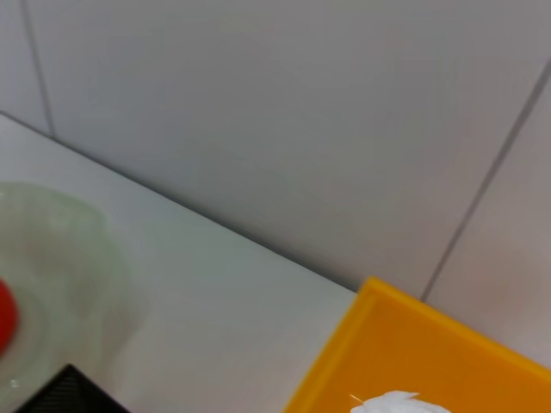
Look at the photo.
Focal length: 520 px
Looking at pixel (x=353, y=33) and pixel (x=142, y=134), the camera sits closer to pixel (x=353, y=33).
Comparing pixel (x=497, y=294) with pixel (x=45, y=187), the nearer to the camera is pixel (x=497, y=294).
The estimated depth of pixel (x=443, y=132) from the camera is 12.6in.
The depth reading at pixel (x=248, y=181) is 17.2in.
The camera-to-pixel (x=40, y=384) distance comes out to 14.1in.
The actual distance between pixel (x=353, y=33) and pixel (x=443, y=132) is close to 3.2in.
